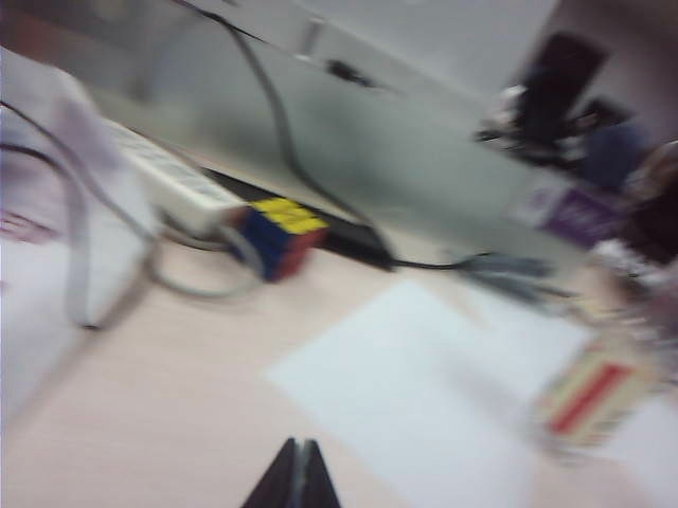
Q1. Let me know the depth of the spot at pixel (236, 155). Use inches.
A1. 25.7 in

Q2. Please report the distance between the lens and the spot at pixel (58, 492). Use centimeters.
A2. 22.5 cm

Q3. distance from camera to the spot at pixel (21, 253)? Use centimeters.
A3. 30.1 cm

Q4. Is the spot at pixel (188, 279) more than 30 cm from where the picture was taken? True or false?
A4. true

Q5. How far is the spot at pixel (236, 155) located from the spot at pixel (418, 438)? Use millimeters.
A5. 447 mm

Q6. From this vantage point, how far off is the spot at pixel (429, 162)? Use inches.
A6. 27.1 in

